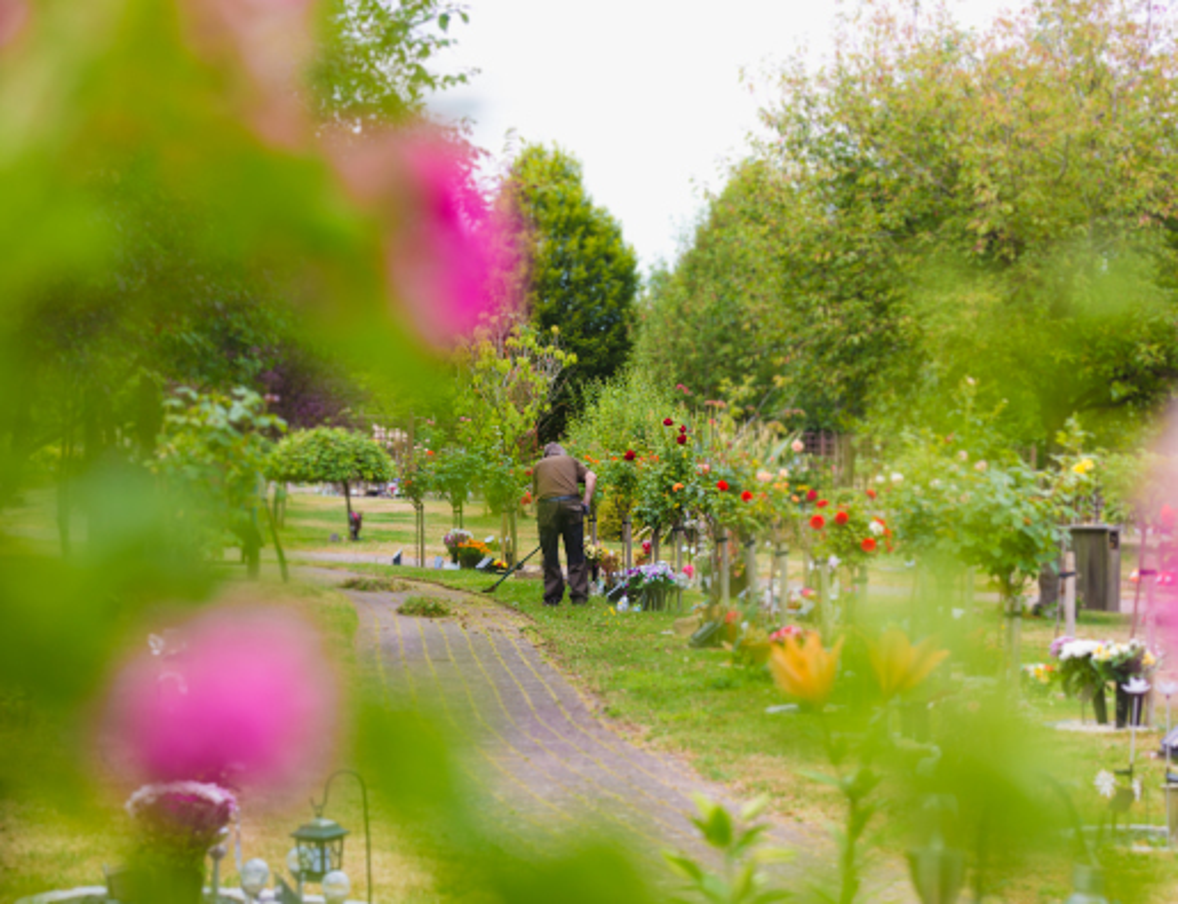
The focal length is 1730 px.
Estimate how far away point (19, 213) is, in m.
1.370
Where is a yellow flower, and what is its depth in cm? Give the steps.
Pixel: (902, 662)
Edge pixels: (874, 671), (948, 651)
Apparent size = √((948 - 874)² + (671 - 651)²) = 77 px
True size ≈ 9.7 cm
Distance = focal length · true size / apparent size = 1730 · 9.7 / 77 = 217.9 cm
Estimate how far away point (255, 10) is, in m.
1.425
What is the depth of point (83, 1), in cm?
137.0
